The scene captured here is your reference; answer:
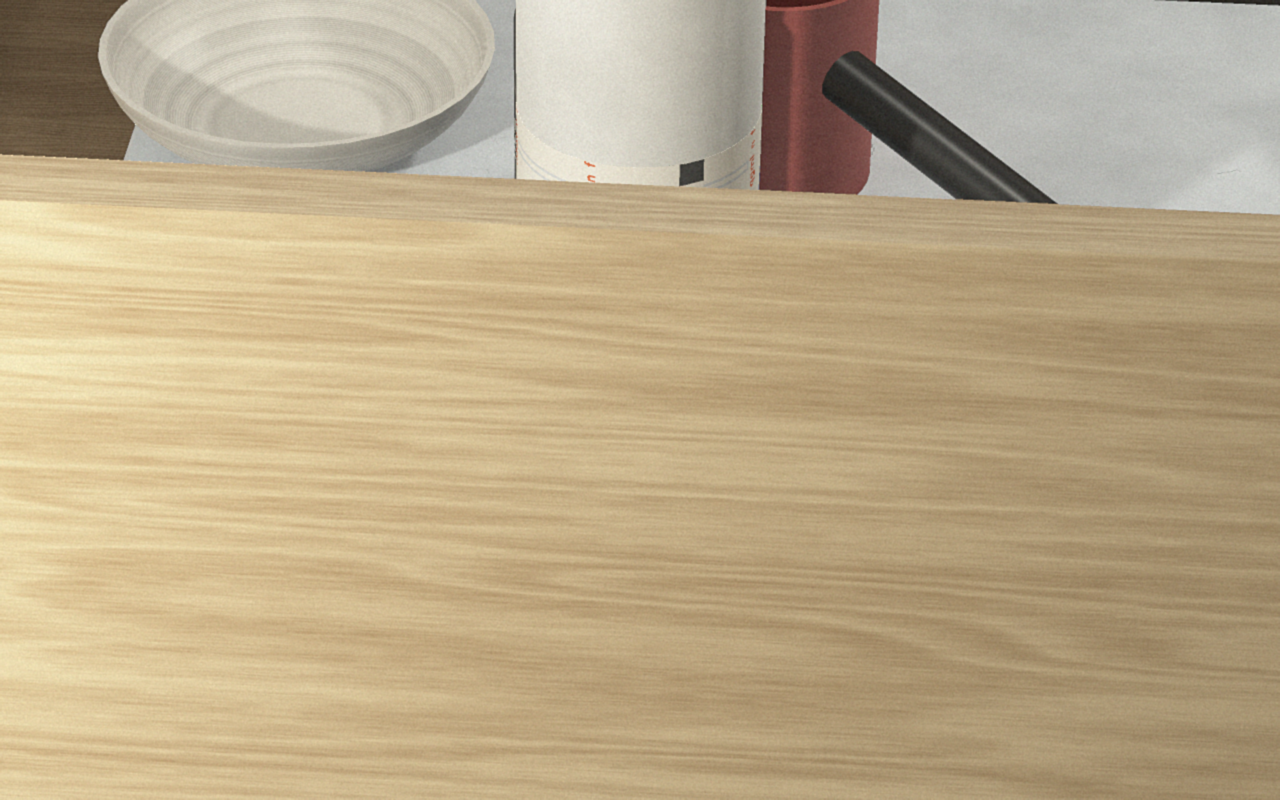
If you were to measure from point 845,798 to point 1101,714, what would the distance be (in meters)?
0.071

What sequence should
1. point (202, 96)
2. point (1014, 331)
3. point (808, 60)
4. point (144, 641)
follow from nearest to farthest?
point (1014, 331), point (144, 641), point (808, 60), point (202, 96)

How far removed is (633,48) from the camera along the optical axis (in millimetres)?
1308

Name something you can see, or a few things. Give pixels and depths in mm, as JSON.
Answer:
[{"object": "bowl", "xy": [296, 77], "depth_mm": 1677}]

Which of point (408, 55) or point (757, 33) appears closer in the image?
point (757, 33)

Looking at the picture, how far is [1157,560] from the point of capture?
929 mm

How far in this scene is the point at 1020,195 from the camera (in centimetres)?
141.3

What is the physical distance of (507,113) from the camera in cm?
166.3

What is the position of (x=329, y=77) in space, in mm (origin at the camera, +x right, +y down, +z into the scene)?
(-136, -141, 1678)

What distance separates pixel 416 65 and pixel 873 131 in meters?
0.291

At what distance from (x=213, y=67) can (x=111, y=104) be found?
163.4 centimetres

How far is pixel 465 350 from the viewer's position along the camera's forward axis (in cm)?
90.7

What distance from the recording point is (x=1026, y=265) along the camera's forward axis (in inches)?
34.75

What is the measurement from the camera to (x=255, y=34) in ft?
5.534

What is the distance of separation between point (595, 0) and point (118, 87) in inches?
14.01

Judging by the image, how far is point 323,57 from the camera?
1686 millimetres

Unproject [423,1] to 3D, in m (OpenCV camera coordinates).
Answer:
(-0.095, -0.175, 1.678)

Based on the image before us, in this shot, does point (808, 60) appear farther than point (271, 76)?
No
